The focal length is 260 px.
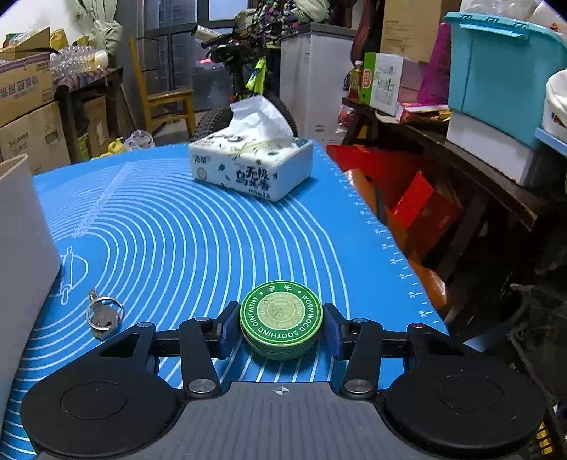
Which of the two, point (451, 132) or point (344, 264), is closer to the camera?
point (344, 264)

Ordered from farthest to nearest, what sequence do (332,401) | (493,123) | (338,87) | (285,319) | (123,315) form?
1. (338,87)
2. (493,123)
3. (123,315)
4. (285,319)
5. (332,401)

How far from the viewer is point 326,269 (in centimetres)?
21.0

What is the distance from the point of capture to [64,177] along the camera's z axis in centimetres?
37.5

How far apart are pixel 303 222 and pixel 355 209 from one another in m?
0.066

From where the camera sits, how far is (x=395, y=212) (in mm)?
753

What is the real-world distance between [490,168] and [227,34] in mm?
1098

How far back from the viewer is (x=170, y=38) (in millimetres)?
1946

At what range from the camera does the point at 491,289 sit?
0.487m

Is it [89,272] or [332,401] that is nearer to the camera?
[332,401]

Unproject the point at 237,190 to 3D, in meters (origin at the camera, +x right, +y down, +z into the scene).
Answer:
(-0.054, -0.069, 0.306)

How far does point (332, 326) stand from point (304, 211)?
0.590ft

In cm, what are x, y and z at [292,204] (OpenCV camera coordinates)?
(0.9, -4.8, 28.5)

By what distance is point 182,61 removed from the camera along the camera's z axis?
7.221 feet

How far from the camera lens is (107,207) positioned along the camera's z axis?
28.3 centimetres

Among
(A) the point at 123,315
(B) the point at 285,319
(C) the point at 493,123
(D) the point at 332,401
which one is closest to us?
(D) the point at 332,401

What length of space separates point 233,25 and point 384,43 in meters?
2.255

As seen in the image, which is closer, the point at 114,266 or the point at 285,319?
the point at 285,319

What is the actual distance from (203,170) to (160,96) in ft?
5.632

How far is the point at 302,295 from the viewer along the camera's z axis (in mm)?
137

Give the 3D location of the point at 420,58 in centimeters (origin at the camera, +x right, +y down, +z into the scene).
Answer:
(42.3, -59.3, 58.3)

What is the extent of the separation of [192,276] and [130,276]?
0.185 ft

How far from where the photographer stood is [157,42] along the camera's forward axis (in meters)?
1.841
